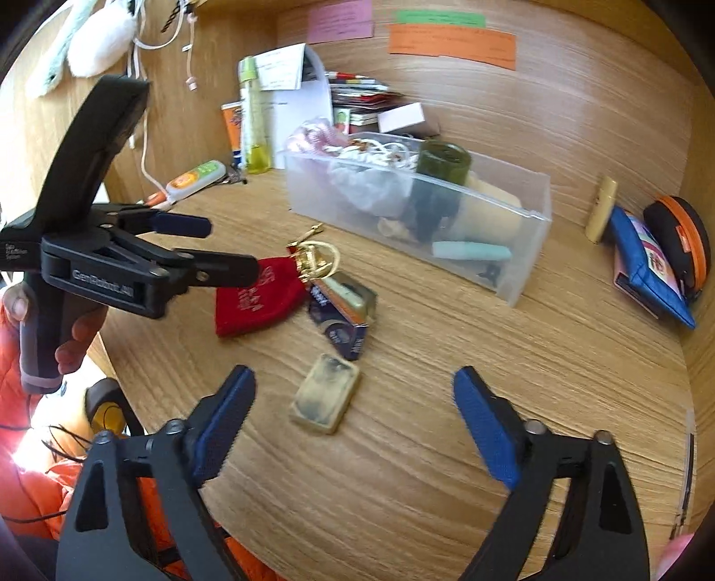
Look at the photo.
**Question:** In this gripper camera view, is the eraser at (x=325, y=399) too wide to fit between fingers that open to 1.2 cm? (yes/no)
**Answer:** yes

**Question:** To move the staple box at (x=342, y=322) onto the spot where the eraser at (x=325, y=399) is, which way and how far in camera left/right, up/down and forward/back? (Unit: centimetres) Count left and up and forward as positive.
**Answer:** [0.7, -3.6, -2.5]

